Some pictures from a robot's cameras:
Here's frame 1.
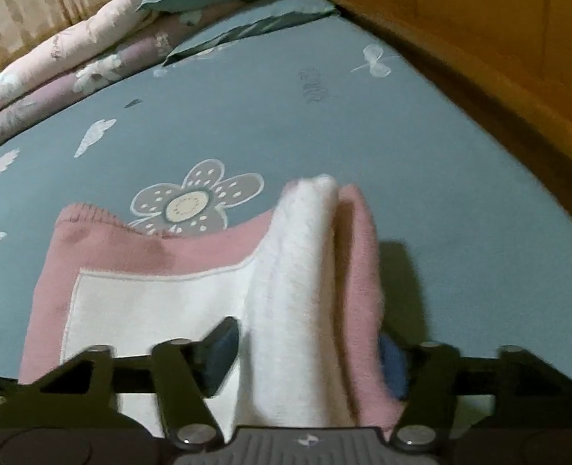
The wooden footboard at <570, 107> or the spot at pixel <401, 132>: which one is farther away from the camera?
the spot at pixel <401, 132>

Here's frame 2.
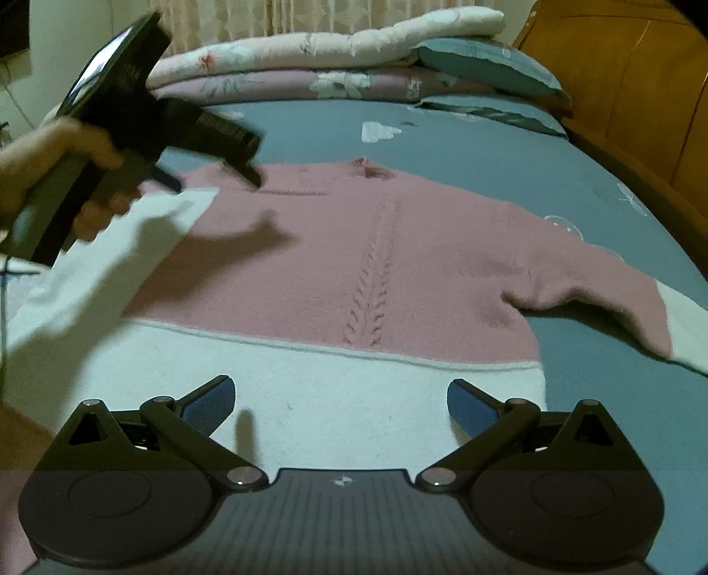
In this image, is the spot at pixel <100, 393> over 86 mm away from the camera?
yes

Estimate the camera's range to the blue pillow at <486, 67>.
616 mm

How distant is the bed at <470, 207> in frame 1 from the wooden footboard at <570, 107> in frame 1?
112 mm

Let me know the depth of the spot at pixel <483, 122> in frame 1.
318 mm

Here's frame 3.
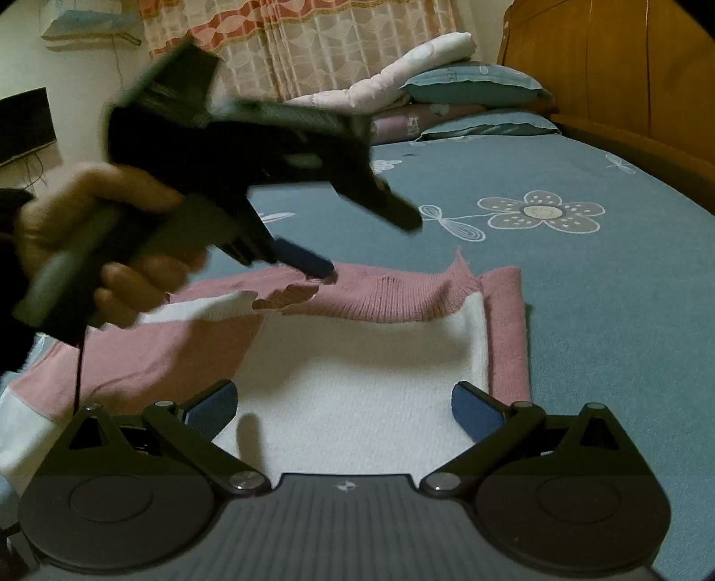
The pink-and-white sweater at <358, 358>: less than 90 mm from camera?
no

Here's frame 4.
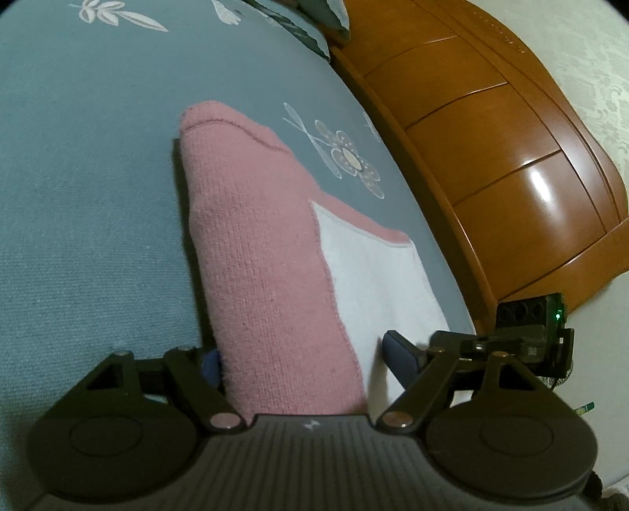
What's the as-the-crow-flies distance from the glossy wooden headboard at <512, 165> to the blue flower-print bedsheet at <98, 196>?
786 mm

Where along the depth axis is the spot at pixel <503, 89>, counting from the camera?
583 mm

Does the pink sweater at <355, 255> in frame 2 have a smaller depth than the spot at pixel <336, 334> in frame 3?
no

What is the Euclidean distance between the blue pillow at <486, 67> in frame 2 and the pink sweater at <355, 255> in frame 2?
766 mm

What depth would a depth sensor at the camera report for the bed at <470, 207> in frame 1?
257 mm

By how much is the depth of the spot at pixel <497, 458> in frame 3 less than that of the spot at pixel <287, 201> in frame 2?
242 mm

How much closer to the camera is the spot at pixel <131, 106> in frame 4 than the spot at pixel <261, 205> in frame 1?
180 mm

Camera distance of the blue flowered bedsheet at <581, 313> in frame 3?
181 mm

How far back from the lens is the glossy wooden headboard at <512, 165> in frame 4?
570 mm

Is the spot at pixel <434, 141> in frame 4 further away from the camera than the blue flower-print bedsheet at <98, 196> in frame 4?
yes

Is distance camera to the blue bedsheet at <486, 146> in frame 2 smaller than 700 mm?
yes

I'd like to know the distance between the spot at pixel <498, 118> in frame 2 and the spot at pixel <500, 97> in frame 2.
81 mm

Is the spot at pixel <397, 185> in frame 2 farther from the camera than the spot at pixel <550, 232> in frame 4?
no

